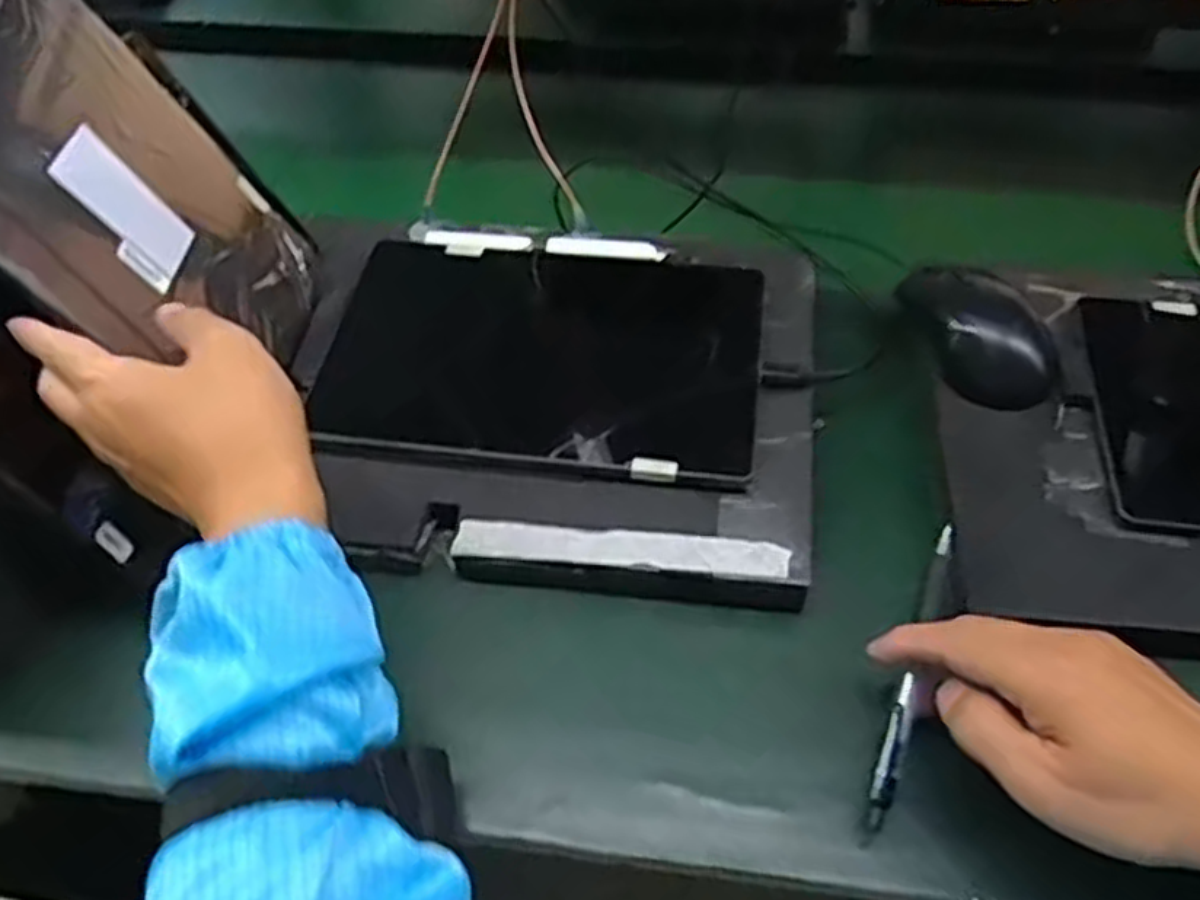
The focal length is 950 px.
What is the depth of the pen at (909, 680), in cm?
43.2
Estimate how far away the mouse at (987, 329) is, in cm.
56.4
